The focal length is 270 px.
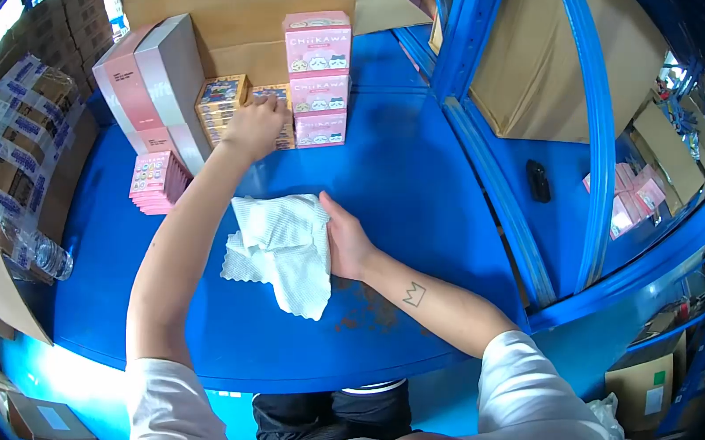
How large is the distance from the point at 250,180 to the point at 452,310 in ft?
1.313

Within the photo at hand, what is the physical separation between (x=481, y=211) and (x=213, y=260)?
469mm

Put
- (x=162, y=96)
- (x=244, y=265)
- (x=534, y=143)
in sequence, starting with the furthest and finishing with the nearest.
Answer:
(x=534, y=143)
(x=244, y=265)
(x=162, y=96)

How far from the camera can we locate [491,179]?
1.659 ft

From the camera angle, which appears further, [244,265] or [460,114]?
[460,114]

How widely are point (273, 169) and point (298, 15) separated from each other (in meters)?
0.280

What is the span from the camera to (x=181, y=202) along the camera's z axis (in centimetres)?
23.7

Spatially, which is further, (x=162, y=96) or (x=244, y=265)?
(x=244, y=265)

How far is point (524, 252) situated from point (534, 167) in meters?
0.235

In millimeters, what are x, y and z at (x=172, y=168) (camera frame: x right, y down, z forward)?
(-301, -78, 373)

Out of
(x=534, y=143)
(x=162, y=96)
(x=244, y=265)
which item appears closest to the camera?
(x=162, y=96)

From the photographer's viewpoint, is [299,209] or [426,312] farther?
[299,209]

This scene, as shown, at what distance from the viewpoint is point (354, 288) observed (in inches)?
15.17

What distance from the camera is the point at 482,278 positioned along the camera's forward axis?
39.7 centimetres

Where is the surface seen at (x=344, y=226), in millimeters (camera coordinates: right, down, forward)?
(-11, 9, 353)

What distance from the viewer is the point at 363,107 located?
591mm

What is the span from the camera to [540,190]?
1.614ft

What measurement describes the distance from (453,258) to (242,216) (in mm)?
334

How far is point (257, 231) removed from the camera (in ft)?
1.164

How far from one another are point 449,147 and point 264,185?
0.387 m

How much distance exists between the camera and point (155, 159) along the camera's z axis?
35.6 cm

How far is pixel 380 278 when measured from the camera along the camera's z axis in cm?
35.8

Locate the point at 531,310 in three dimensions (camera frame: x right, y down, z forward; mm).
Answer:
(302, 164, 371)
